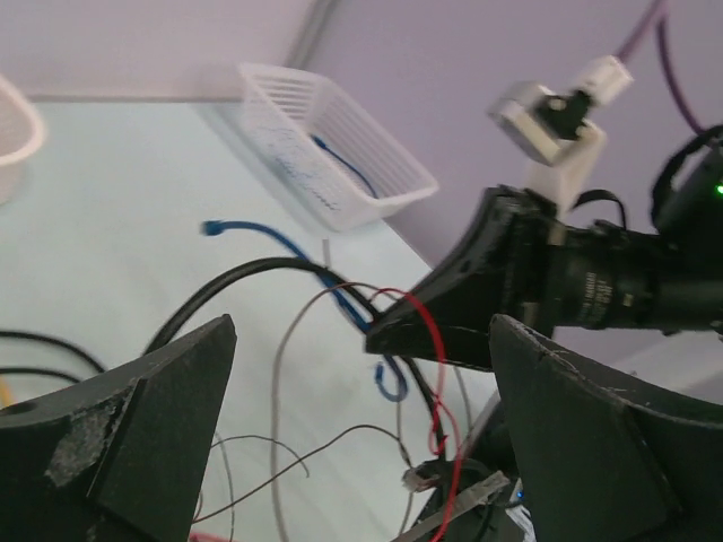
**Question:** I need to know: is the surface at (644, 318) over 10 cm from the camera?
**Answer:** Yes.

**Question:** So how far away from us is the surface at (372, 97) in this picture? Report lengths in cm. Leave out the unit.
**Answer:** 86.9

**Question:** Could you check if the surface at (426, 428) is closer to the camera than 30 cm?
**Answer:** No.

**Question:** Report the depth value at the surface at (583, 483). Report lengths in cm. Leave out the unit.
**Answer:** 8.5

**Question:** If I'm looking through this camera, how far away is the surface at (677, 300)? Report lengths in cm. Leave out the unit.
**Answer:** 23.3

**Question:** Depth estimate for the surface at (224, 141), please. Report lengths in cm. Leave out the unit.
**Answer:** 73.6

